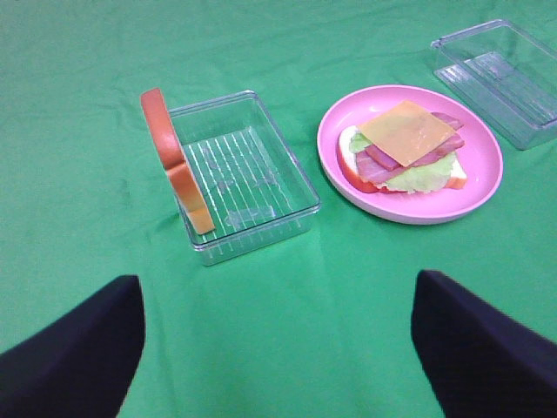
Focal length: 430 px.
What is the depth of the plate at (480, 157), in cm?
47.3
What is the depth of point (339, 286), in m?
0.42
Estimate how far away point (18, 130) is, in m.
0.54
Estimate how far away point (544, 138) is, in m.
0.54
